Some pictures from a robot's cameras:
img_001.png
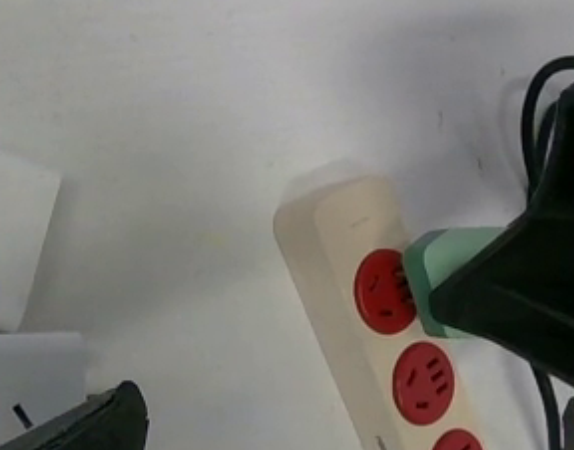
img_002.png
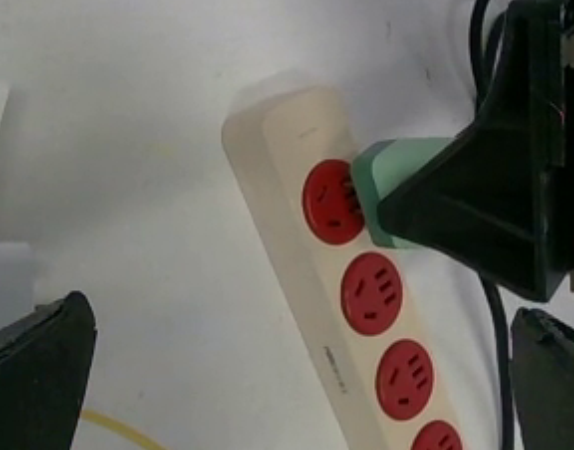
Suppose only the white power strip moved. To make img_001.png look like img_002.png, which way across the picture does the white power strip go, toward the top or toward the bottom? toward the top
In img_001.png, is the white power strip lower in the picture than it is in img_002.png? yes
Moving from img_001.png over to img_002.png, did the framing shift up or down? down
